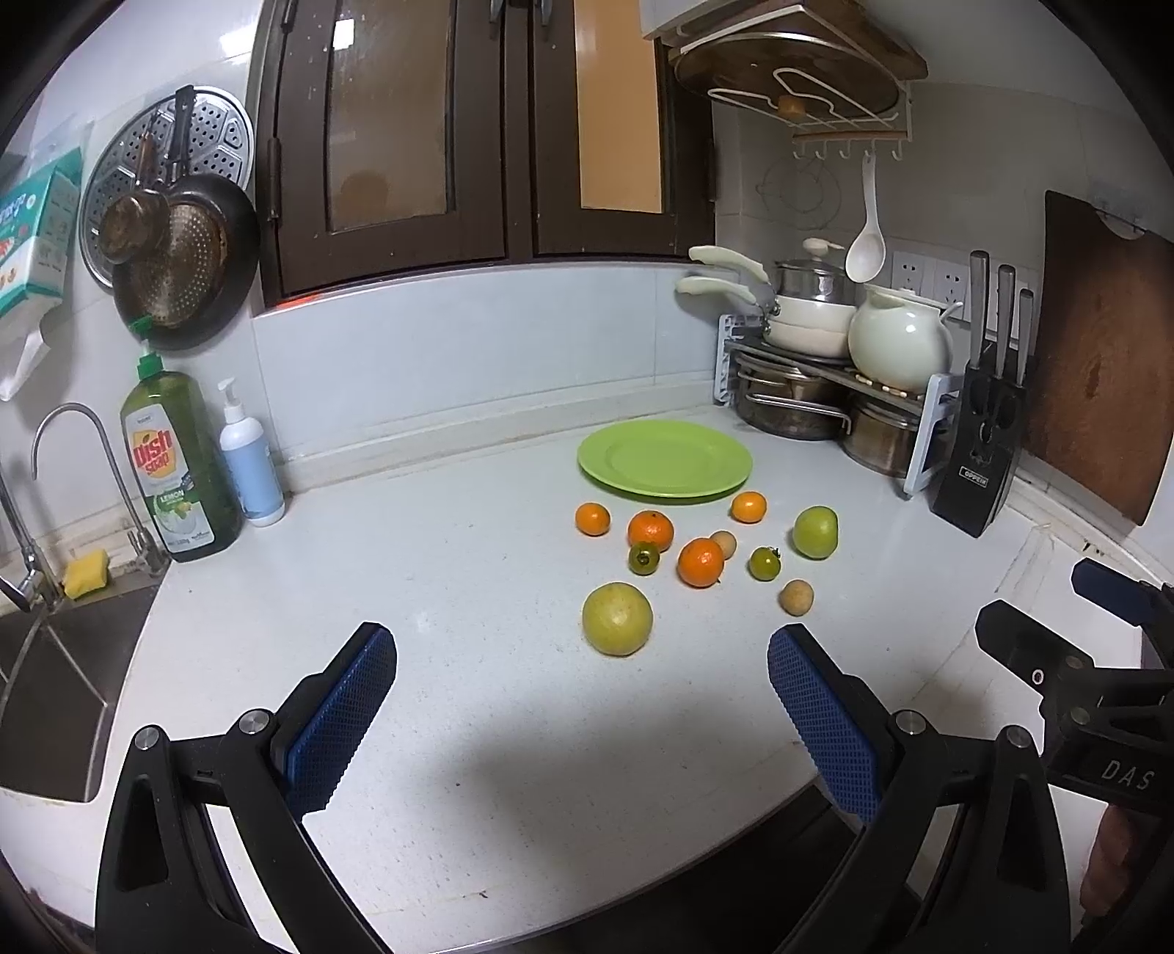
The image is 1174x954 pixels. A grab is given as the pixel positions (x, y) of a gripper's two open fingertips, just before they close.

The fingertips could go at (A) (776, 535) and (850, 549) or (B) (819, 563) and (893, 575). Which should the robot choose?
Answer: A

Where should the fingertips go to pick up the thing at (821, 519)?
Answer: [[781, 524], [850, 557]]

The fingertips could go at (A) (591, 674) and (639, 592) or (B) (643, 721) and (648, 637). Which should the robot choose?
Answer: A

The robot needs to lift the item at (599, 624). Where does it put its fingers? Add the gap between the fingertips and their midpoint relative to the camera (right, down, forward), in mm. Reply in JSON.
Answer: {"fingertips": [[570, 627], [665, 631]], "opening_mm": 68, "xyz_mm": [26, 95, 314]}

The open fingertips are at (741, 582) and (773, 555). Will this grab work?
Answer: Yes

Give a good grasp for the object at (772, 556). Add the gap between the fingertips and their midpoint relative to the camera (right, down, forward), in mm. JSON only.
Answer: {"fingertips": [[737, 561], [789, 581]], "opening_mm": 52, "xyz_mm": [162, 65, 377]}

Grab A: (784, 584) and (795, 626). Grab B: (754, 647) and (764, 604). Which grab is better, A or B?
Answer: A

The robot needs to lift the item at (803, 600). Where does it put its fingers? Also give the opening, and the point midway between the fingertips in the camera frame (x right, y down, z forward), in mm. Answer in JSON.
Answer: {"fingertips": [[759, 603], [828, 606]], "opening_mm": 63, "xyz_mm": [177, 89, 337]}

